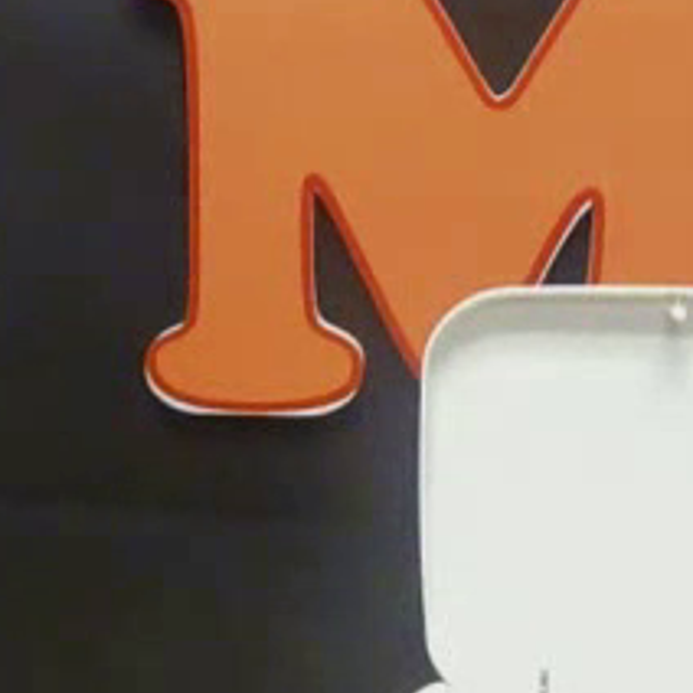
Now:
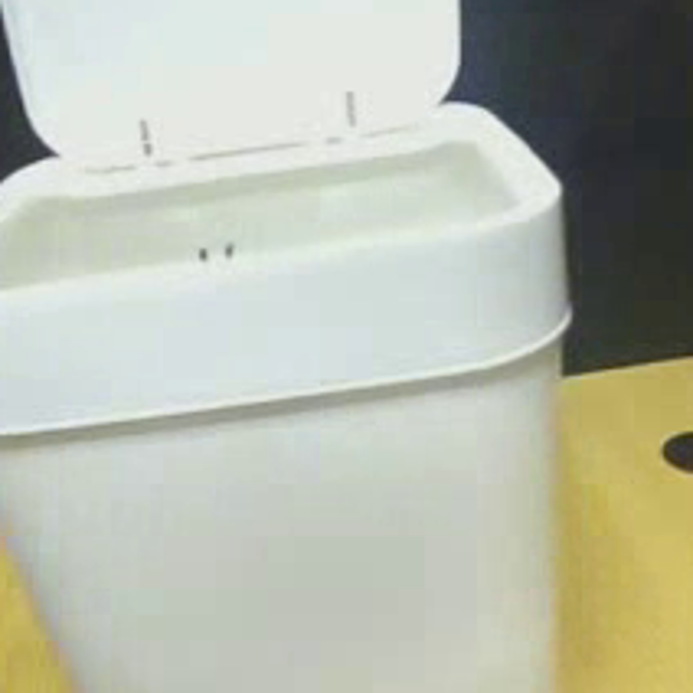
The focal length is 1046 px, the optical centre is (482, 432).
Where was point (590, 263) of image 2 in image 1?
out of view
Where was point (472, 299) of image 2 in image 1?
out of view
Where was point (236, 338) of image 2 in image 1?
out of view
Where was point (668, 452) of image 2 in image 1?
out of view
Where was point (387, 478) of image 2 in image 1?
out of view
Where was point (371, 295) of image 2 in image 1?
out of view
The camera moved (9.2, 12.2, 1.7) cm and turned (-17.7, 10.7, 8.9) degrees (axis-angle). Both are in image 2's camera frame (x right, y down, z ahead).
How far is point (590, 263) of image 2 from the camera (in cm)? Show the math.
Match in image 1: out of view, so can't triangulate
Estimated depth ≈ 67.5 cm
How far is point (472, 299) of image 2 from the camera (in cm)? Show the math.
Match in image 1: out of view, so can't triangulate
Estimated depth ≈ 27.5 cm
